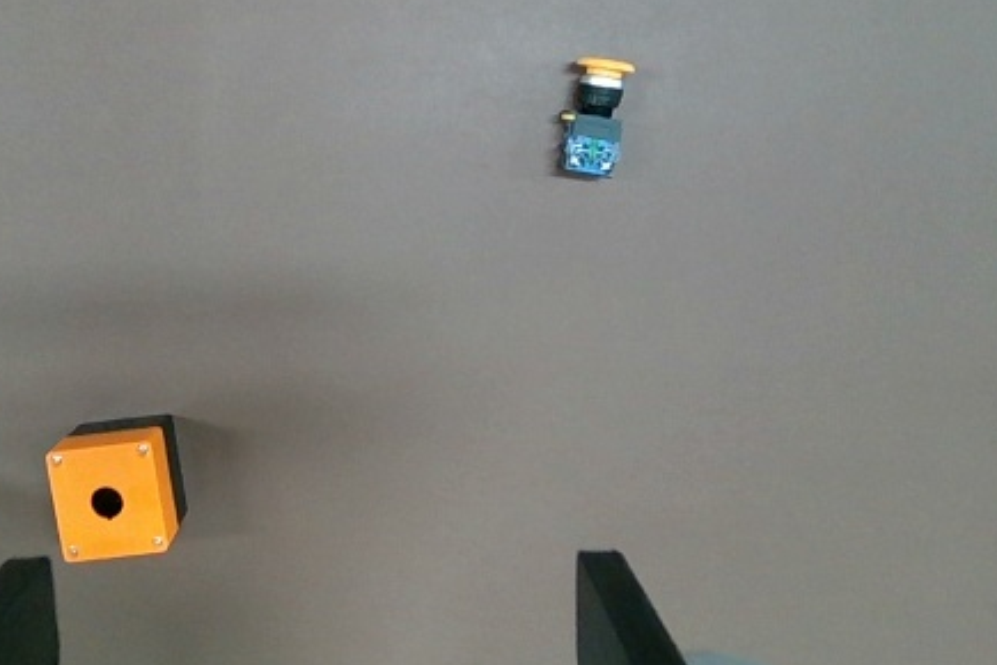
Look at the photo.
How broad is the orange box? Answer: 87 mm.
